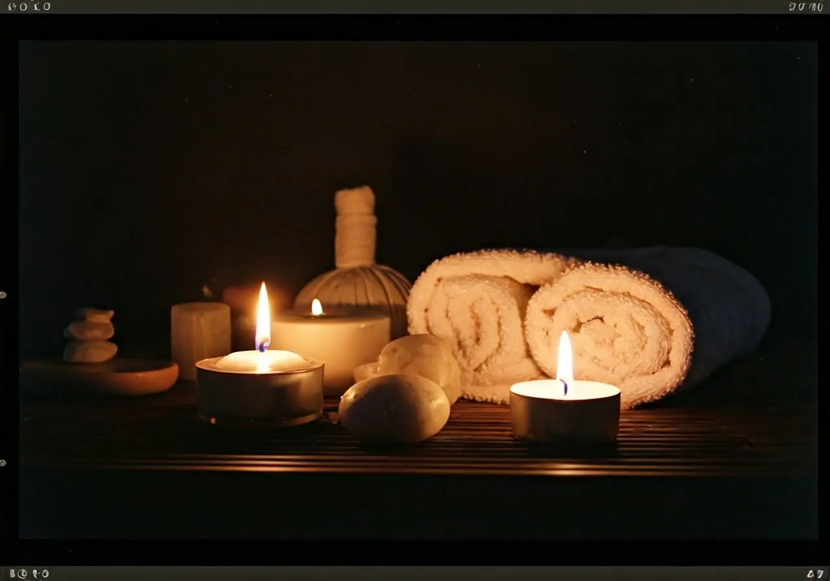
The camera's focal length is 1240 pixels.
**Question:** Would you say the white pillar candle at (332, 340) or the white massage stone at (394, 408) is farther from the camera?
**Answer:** Looks like the white pillar candle.

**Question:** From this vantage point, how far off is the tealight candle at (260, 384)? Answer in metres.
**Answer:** Depth: 0.458 metres.

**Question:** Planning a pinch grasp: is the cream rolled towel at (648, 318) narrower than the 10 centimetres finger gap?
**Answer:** yep

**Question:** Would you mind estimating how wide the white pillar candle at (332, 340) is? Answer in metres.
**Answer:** About 0.050 metres, judging by the image.

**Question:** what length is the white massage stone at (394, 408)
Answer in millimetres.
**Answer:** It's about 40 millimetres long.

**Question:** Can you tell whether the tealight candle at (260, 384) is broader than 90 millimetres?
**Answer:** nope

